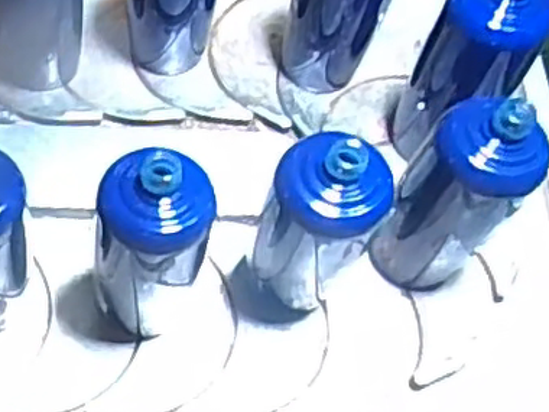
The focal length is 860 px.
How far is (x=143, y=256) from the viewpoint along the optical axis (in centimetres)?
59.5

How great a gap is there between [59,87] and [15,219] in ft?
0.84

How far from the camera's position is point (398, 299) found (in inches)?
29.62

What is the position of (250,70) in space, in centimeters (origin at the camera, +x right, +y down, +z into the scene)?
(-2.8, -12.7, 84.7)

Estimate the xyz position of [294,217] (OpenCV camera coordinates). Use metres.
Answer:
(0.011, 0.009, 0.612)

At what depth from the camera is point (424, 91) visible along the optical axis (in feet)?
2.57

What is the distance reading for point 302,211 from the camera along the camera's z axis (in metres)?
0.61

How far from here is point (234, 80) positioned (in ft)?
2.75

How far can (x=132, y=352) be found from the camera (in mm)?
671

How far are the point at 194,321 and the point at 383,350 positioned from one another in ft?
0.51

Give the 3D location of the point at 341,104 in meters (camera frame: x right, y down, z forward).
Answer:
(0.057, -0.092, 0.843)

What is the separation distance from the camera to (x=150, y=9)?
77.6cm

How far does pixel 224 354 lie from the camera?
689 millimetres

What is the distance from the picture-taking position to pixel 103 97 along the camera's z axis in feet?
2.64
